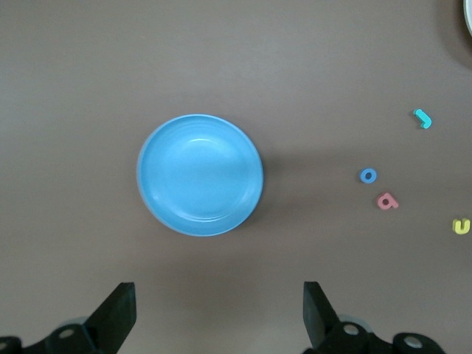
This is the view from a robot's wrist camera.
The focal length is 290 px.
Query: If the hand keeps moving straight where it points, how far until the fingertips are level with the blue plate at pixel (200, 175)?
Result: approx. 12.0 in
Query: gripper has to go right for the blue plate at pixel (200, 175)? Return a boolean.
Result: false
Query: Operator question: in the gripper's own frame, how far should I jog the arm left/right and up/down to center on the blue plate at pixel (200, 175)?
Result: left: 2.0 in, up: 1.7 in
